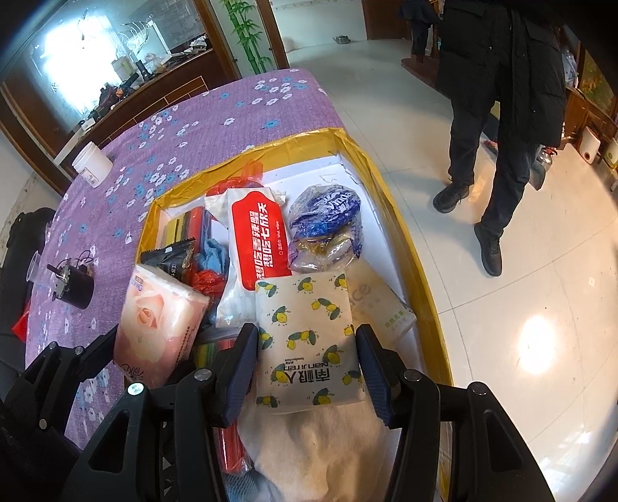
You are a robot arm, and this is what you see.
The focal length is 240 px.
Question: Along the viewing direction, how far away is the red-and-white wet-wipe pouch at (259, 239)?
1. 0.077 metres
2. 0.745 metres
3. 0.164 metres
4. 0.350 metres
Answer: 3.

Question: quick q: the yellow-rimmed box at (406, 239) farther from cam than the point at (449, 200)?
1. No
2. Yes
Answer: 1.

Question: What's the camera-distance offset of the point at (338, 105) beyond the point at (378, 161)?
1. 0.363 metres
2. 0.173 metres
3. 0.525 metres
4. 0.251 metres
Answer: 1.

Question: How far away does the cream towel at (321, 440) sit from the point where this was shot?
1. 0.024 metres
2. 0.012 metres
3. 0.051 metres
4. 0.107 metres
Answer: 4.

Question: how far is it the cream towel at (321, 440) to the yellow-rimmed box at (406, 239)
1. 0.233 metres
2. 0.778 metres
3. 0.426 metres
4. 0.127 metres
Answer: 4.

Question: Judge whether the lemon-print tissue pack at (305, 340) lies more than 0.06 metres away from the camera.
1. Yes
2. No
Answer: 1.

Question: In this picture, how far from the camera is the point at (445, 311)?
1. 0.838 metres
2. 1.565 metres
Answer: 1.

Question: I want to know how far the point at (316, 132) is from the camera.
1. 0.202 metres
2. 0.135 metres
Answer: 1.

